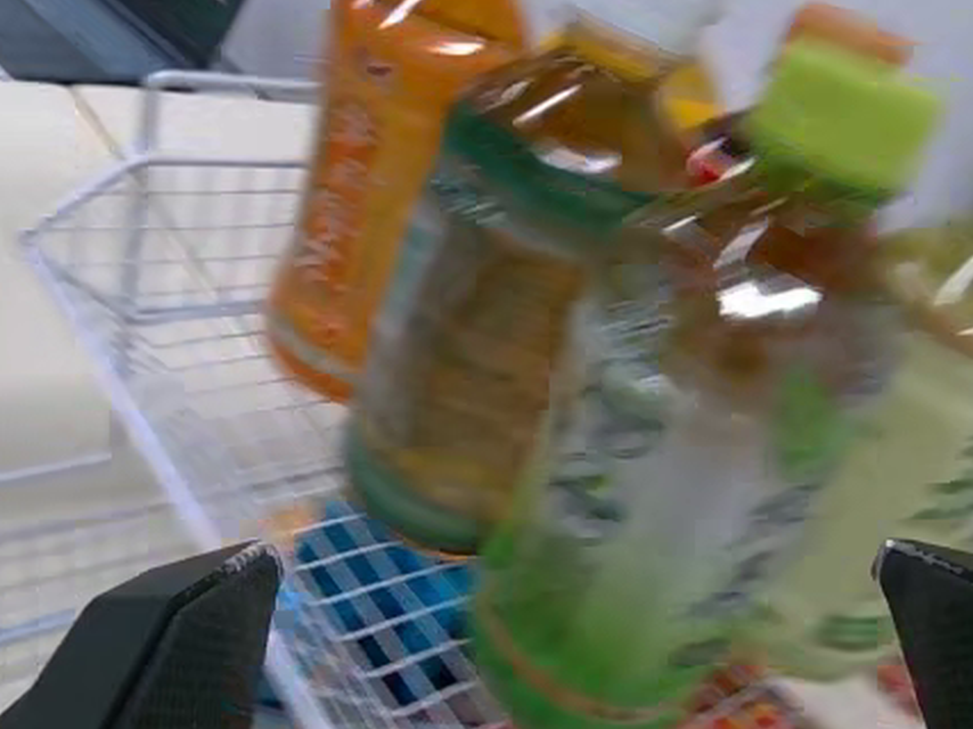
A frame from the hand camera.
> How long is the green cap near [839, 112], measured along its longest visible side (centimetres)?
2.6 cm
> Check whether the green cap near [839, 112] measures more than 0.8 cm from side to side.
Yes
> For my depth test, please say which of the green cap near [839, 112] and the orange tea bottle near [424, 21] is the farther object.
The orange tea bottle
> Work out how far the green cap near [839, 112] is from the orange tea bottle near [424, 21]. (Unit: centimetres)
11.5 cm
